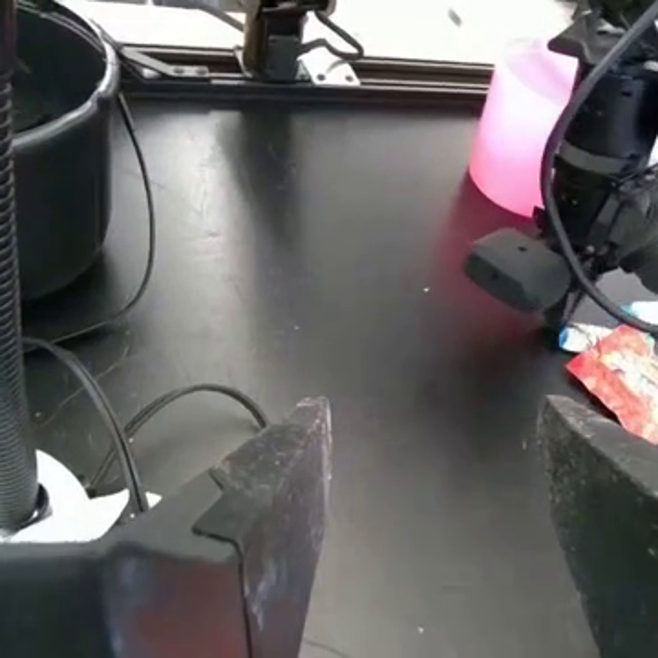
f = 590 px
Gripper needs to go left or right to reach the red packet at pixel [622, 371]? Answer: Going by the photo, right.
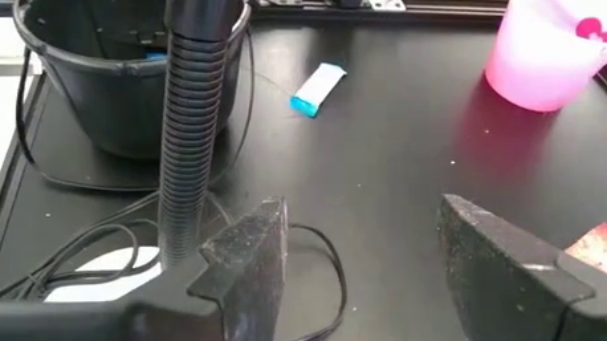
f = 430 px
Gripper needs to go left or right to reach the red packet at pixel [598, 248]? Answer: Going by the photo, right.
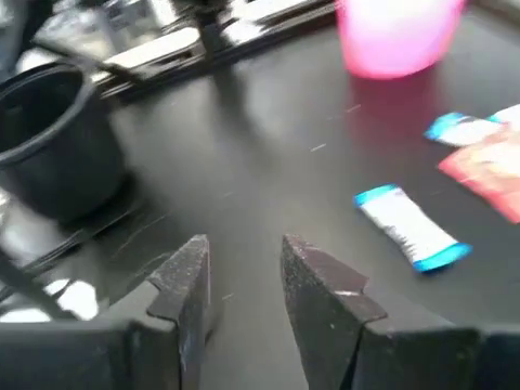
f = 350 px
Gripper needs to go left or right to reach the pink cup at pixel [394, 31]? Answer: Going by the photo, right.
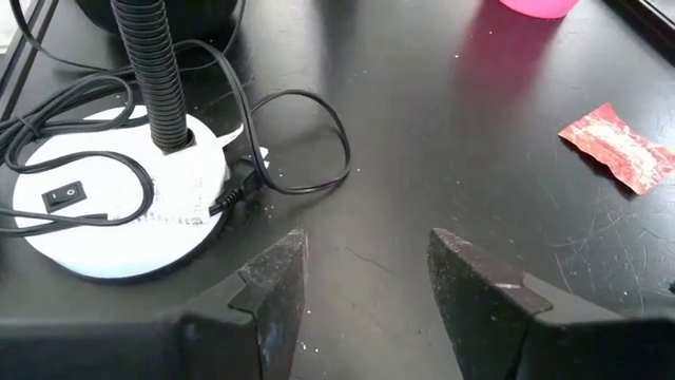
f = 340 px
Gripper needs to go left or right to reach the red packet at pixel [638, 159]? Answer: Going by the photo, right.
